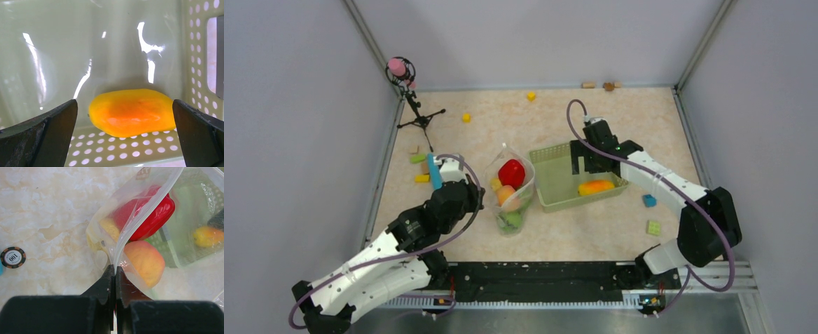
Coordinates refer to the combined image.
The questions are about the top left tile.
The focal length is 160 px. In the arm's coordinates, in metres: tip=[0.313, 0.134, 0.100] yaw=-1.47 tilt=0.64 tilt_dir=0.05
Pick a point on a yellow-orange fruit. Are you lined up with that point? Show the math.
Yellow-orange fruit: at (133, 111)
Where the gripper would land if lowered straight down: (123, 80)
Gap right in the image: about 0.010 m
Gap up in the image: about -0.026 m
Image right, in the arm's axes = (cos(yaw), sin(yaw)) = (cos(-1.47), sin(-1.47)) = (0.101, -0.995)
Image up, in the arm's axes = (-sin(yaw), cos(yaw)) = (0.995, 0.101)
Move = gap right * image right + gap up * image up = 0.010 * (0.101, -0.995) + (-0.026) * (0.995, 0.101) = (-0.025, -0.013) m
Goal = tip + move = (0.313, 0.134) + (-0.025, -0.013) = (0.288, 0.121) m
Distance to move = sqrt((-0.025)^2 + (-0.013)^2) = 0.028 m
Lined up (within 0.02 m)? 0.028 >= 0.02, so no
